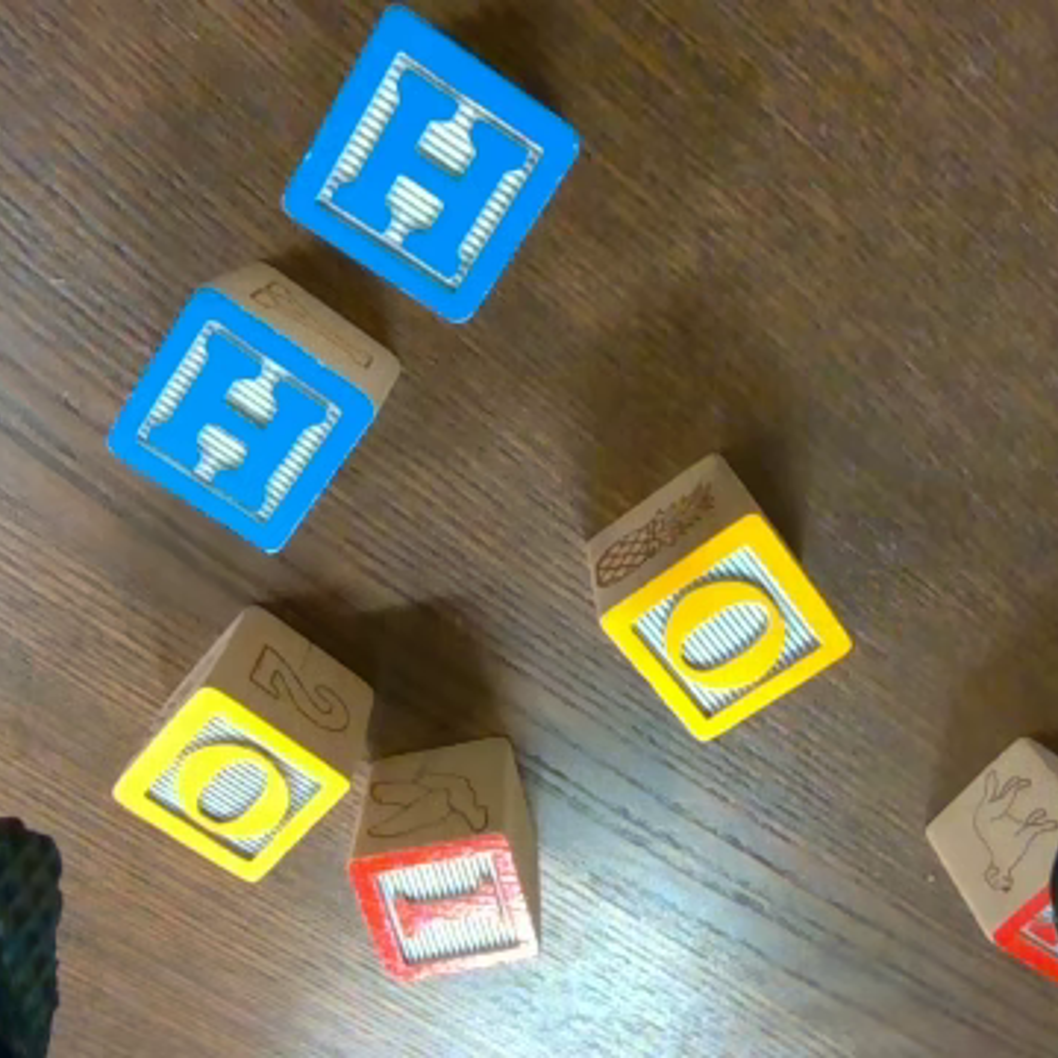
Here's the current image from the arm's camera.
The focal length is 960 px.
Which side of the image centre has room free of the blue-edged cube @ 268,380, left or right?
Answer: Right.
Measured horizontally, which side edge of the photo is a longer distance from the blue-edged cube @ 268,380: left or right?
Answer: Right.
